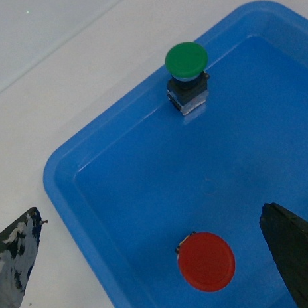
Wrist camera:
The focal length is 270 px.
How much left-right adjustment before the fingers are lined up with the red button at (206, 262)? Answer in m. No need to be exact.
right by 0.04 meters
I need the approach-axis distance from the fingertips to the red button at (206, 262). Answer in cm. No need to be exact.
4 centimeters
